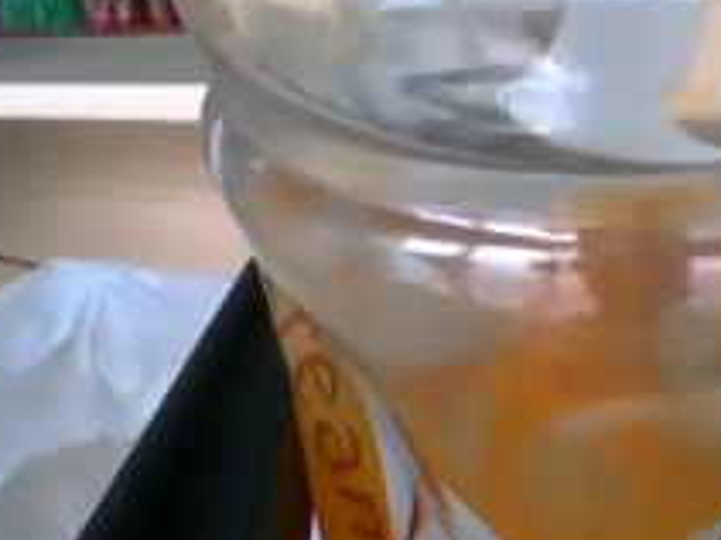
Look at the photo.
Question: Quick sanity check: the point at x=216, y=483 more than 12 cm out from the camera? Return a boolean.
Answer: false

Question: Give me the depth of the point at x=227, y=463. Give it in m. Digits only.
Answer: 0.093

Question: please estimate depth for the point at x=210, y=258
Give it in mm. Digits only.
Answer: 732

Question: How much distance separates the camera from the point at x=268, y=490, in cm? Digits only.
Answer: 9.0

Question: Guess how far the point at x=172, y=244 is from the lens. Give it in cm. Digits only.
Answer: 74.6

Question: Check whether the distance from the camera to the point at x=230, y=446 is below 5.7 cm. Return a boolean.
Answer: false

